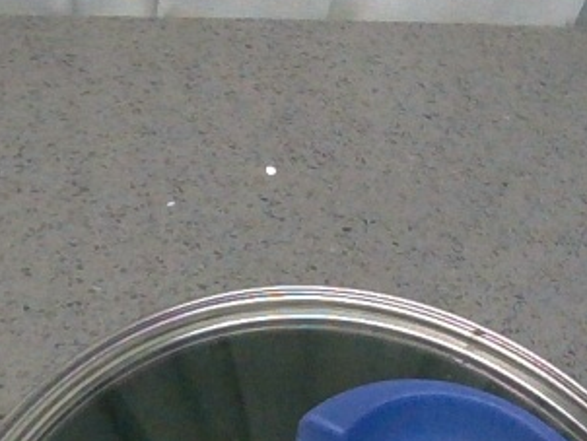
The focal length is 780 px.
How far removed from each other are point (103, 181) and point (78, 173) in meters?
0.012

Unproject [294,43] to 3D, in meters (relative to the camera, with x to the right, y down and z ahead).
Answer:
(0.000, -0.096, 0.436)

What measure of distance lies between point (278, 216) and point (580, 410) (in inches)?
6.98

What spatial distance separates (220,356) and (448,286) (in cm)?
16.8

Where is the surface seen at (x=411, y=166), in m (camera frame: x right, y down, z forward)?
(0.056, -0.025, 0.382)

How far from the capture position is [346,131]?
391mm

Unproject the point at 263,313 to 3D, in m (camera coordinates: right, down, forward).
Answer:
(-0.007, 0.022, 0.182)

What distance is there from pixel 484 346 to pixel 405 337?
0.065 ft

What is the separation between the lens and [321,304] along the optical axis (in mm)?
188

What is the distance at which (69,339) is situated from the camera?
0.889ft

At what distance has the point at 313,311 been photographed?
18.6 centimetres

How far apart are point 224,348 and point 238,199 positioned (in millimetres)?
164

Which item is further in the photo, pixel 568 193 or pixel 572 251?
pixel 568 193

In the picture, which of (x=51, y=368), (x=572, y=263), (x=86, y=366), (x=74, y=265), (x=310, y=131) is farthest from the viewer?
(x=310, y=131)

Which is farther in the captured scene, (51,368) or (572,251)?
(572,251)

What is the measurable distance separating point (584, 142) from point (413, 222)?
0.427 ft

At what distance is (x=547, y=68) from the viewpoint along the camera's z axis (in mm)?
471

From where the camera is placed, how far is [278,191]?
0.350 meters

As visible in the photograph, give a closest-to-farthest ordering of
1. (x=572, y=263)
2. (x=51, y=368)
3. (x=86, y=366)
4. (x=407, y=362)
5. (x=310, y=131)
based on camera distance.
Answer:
(x=86, y=366) < (x=407, y=362) < (x=51, y=368) < (x=572, y=263) < (x=310, y=131)

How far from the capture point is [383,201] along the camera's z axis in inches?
14.20

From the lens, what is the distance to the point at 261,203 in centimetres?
34.2

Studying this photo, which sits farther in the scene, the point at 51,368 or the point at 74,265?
the point at 74,265

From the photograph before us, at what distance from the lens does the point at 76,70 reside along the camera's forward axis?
38.1cm
